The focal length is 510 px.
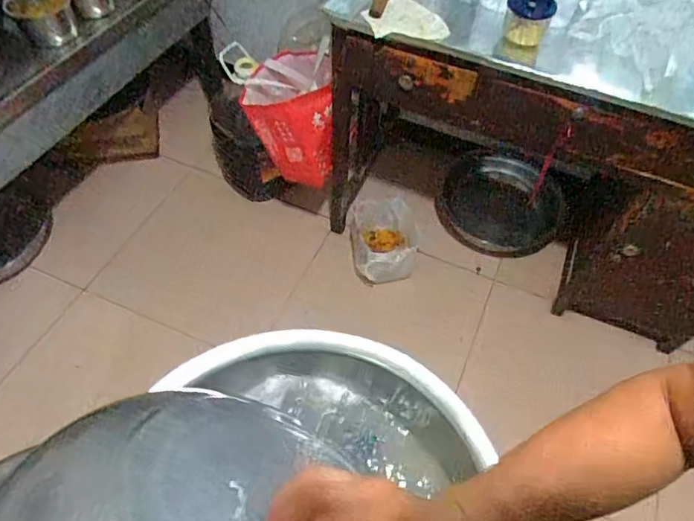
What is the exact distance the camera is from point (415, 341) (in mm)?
1797

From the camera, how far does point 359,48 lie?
1.171 metres

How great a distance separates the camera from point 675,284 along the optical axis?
51.78 inches

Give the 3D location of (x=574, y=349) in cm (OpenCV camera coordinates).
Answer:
(74.6, 29.1, 162.1)

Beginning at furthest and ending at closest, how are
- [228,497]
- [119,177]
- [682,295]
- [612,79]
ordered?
[119,177]
[682,295]
[612,79]
[228,497]

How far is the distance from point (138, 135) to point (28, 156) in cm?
40.6

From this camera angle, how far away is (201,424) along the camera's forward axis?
1.477 feet

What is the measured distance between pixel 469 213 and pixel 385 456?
1.138 m

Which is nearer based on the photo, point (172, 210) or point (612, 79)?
point (612, 79)

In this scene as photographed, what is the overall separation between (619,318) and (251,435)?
1.395 meters

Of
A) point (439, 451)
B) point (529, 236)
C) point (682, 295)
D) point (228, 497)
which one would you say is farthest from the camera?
point (529, 236)

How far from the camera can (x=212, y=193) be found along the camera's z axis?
1952mm

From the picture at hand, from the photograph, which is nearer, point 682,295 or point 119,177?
point 682,295

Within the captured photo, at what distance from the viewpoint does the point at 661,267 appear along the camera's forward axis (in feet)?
4.220

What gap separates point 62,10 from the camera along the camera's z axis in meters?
1.408

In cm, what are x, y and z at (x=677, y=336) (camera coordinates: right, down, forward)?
(98.5, 22.7, 145.5)

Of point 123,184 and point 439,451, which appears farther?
point 123,184

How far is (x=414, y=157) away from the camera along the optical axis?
1.538 m

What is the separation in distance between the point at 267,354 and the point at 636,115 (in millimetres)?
875

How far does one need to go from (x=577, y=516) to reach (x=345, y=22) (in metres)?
1.021

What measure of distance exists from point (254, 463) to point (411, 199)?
1317 mm

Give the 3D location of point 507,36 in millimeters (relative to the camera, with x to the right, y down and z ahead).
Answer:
(338, -469, 1049)

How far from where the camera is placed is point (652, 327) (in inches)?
57.88
